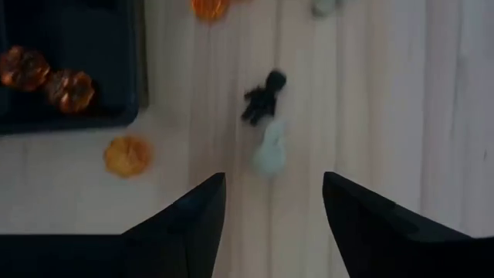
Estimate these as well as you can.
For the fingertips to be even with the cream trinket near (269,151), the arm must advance 4.7 cm.
